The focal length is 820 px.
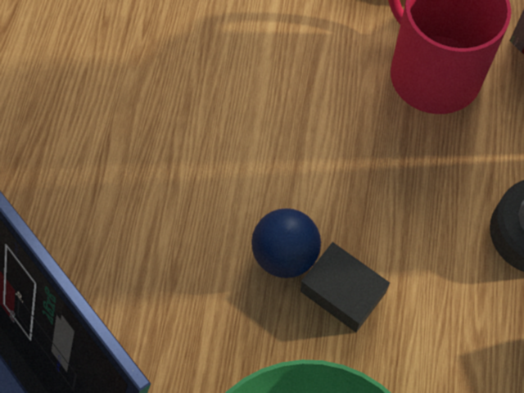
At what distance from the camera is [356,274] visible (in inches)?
25.73

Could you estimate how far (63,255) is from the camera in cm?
69.6

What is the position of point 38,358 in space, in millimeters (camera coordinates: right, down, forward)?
(-156, 112, 569)

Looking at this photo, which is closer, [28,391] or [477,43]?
[28,391]

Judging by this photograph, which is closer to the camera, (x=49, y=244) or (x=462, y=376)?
(x=462, y=376)

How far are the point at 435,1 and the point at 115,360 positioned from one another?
0.44 m

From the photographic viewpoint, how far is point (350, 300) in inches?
25.40

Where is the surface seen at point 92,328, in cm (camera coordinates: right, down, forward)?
(-9.7, 7.6, 46.8)

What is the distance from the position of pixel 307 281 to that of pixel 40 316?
0.22 m

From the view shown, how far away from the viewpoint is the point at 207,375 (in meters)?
0.65

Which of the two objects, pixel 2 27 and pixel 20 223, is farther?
pixel 2 27

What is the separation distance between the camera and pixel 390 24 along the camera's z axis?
2.569 ft

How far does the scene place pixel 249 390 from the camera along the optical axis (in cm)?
60.3

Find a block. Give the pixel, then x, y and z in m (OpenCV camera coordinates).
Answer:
(344, 286), at (0.065, 0.072, 0.650)

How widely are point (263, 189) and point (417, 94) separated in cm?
16.0

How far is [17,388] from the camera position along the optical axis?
639 millimetres

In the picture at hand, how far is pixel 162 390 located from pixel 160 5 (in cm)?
37.1

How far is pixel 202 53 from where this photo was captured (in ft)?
2.54
